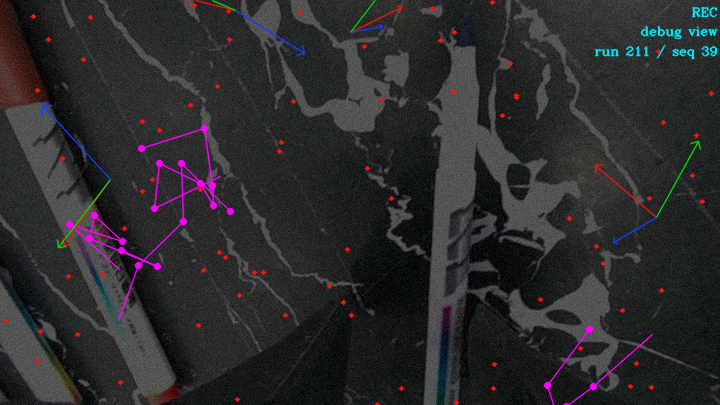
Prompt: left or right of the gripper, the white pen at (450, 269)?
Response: Right

